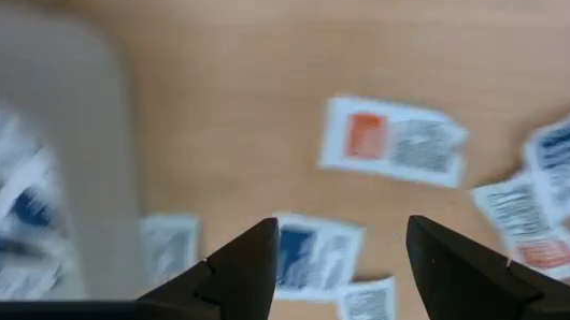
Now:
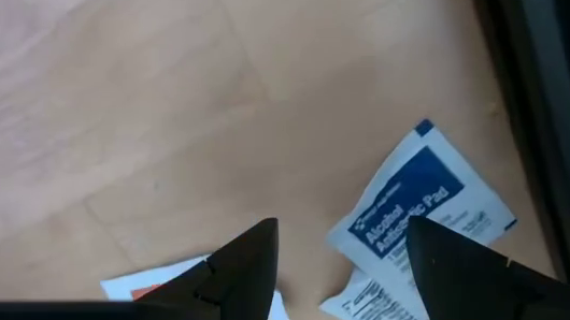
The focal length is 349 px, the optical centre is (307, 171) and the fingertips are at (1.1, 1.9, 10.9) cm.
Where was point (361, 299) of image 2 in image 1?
[509, 194]
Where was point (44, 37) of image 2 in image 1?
out of view
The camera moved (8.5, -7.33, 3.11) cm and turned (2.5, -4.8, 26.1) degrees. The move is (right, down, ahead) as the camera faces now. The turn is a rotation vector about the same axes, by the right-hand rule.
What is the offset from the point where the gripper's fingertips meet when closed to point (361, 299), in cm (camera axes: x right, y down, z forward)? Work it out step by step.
In image 1: (509, 194)
Lens distortion: small
Corrected for the turn = (509, 194) rotated by (-2.5, 4.8, -26.1) degrees = (541, 108)
Shift in y = 108 - 299 = -191 px
Pixels from centre = 108 - 171 = -63 px
Depth = (focal length × move down - pixels from centre × move ahead) / shift = (349 × (-7.33) - (-63) × 3.11) / (-191) = (-2558.17 - (-195.93)) / (-191) = -2362.24 / (-191) = 12.4 cm
Right of the camera = (x - centre x) × depth / focal length = (361 - 307) × 12.4 / 349 = 1.9 cm
Down from the camera = (y - centre y) × depth / focal length = (299 - 171) × 12.4 / 349 = 4.5 cm
From the fingertips = (right, down, depth) - fingertips = (1.9, 4.5, 12.4) - (1.1, 1.9, 10.9) = (0.8, 2.6, 1.5) cm
Between the fingers? no
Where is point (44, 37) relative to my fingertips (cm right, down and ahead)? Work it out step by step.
In image 1: out of view, so can't triangulate
Depth by eye ≈ 9.6 cm
Right of the camera ≈ -7.4 cm
Down from the camera ≈ -3.8 cm
From the fingertips = (right, down, depth) - fingertips = (-7.4, -3.8, 9.6) - (1.1, 1.9, 10.9) = (-8.5, -5.7, -1.3) cm
Between the fingers? no
